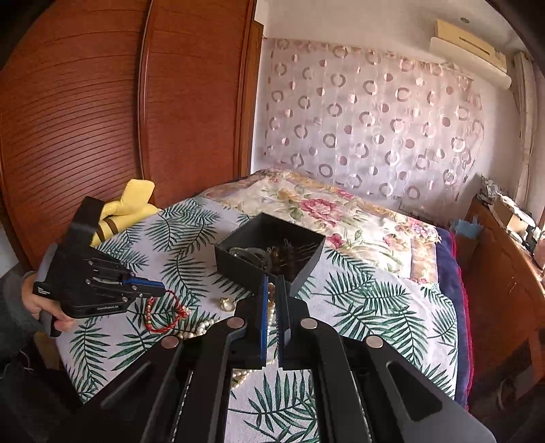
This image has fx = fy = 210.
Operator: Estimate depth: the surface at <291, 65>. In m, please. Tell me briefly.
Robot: Roughly 1.681 metres.
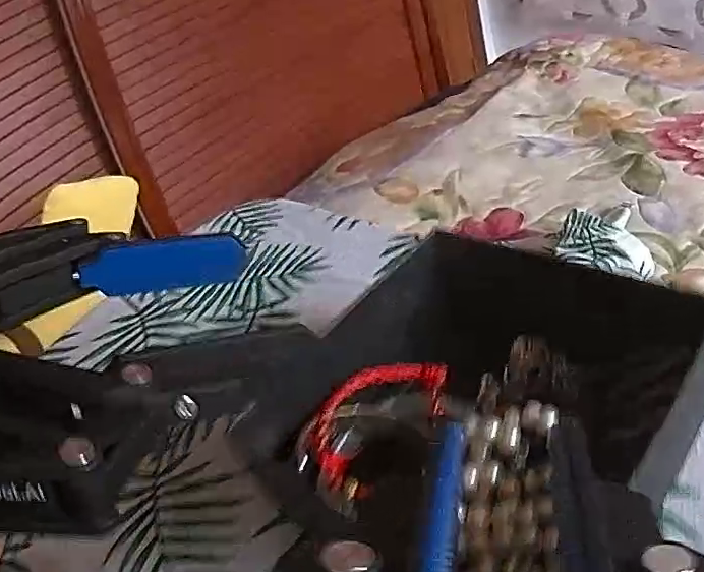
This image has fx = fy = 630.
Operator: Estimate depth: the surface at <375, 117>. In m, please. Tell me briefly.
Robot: Roughly 1.262 metres.
